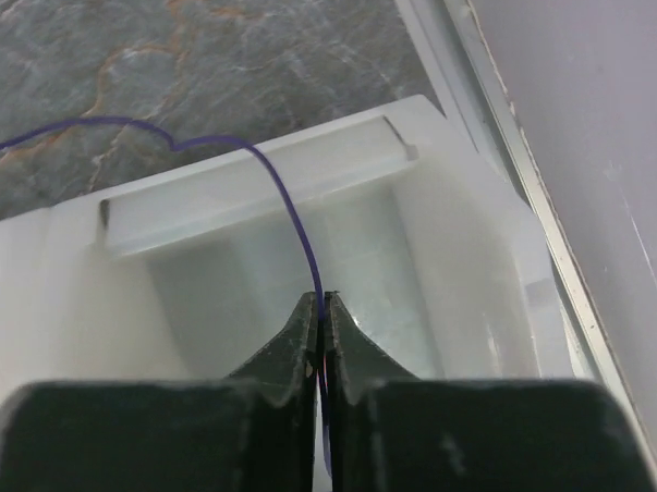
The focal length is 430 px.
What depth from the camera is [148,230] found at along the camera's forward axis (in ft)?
0.394

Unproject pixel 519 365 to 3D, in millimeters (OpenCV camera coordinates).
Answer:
(52, 33, 115)

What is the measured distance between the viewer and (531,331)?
10.5 cm

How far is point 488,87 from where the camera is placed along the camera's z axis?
19.6cm

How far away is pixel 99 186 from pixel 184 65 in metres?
0.054

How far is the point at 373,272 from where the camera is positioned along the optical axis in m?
0.168

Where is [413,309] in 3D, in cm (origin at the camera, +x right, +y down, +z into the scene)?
(3.4, 2.6, 17.2)

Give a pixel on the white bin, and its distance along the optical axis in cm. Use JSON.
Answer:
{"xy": [252, 176], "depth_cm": 12.7}

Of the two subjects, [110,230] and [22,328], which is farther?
[110,230]

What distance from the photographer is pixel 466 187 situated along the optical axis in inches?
4.42

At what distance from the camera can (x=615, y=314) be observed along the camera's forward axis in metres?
0.206

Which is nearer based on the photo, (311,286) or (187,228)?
(187,228)

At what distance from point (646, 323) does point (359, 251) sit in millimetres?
138

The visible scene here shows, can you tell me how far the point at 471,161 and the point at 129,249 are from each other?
97 millimetres

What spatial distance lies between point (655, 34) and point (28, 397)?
17.2 cm

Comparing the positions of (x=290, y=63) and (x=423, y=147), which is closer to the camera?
(x=423, y=147)

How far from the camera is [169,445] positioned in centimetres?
3.1

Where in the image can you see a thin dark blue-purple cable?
[286, 200]

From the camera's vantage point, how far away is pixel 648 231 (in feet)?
0.543
